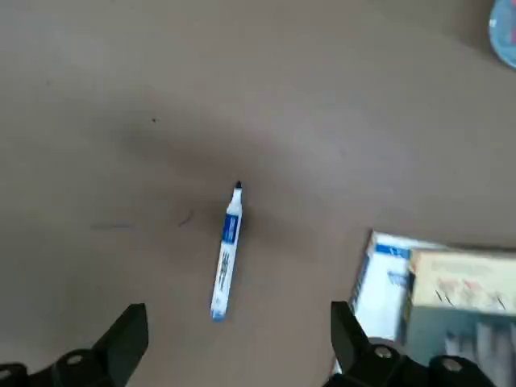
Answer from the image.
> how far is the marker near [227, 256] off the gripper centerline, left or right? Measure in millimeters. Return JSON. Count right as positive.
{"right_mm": -22}
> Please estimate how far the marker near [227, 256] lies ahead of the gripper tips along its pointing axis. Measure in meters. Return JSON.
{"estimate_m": 0.138}
